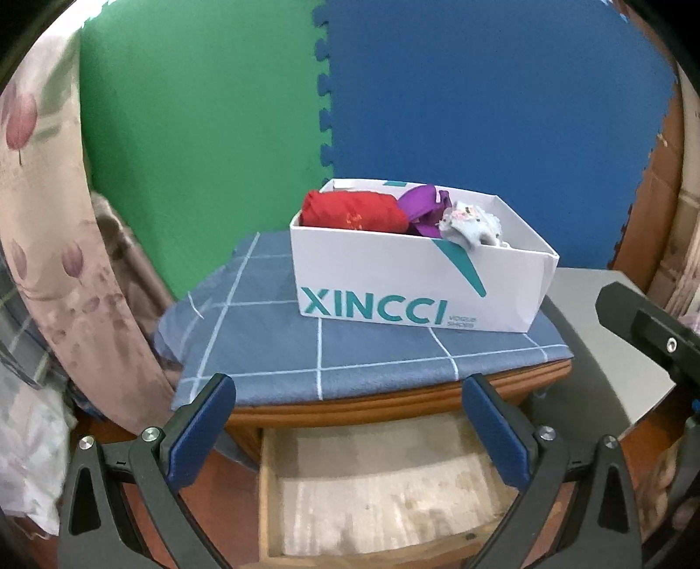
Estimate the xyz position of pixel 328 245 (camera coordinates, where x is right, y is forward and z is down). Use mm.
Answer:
(-19, 258, -50)

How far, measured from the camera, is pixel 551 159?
0.44 meters

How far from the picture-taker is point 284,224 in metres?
0.55

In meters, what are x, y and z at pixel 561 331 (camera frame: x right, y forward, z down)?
(0.377, 0.367, 0.061)

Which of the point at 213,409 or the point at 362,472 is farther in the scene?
the point at 362,472

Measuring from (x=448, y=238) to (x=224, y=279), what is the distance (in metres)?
0.33

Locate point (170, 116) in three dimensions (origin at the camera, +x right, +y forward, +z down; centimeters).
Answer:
(-37.2, 37.6, -37.8)

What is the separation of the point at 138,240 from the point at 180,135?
30.0 centimetres

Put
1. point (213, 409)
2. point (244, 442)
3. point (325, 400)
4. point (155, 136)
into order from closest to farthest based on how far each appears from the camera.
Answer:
1. point (213, 409)
2. point (325, 400)
3. point (244, 442)
4. point (155, 136)

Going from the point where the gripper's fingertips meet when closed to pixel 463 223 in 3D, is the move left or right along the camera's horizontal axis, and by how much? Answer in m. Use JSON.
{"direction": "right", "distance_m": 0.100}

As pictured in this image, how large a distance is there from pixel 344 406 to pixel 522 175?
0.60 metres

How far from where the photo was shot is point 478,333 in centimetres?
29.0

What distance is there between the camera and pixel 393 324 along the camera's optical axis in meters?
0.31

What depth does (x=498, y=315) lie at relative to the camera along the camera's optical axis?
0.28m

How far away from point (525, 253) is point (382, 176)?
0.35 m

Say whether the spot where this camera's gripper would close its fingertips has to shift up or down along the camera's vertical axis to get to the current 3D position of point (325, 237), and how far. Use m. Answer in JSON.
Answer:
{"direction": "up", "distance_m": 0.092}

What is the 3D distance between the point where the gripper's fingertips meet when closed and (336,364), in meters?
0.12

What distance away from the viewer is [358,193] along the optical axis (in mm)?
296

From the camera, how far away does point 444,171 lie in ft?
1.60

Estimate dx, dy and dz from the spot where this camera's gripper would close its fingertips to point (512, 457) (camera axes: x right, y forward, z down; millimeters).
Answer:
(51, -69, 15)

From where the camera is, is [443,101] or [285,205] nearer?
[443,101]

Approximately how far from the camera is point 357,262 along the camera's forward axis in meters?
0.27

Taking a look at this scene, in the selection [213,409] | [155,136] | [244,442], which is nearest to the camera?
[213,409]

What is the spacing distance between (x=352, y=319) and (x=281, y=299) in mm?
102

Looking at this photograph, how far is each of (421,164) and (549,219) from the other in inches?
15.05

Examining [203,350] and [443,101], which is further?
[443,101]

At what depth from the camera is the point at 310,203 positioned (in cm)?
26.7
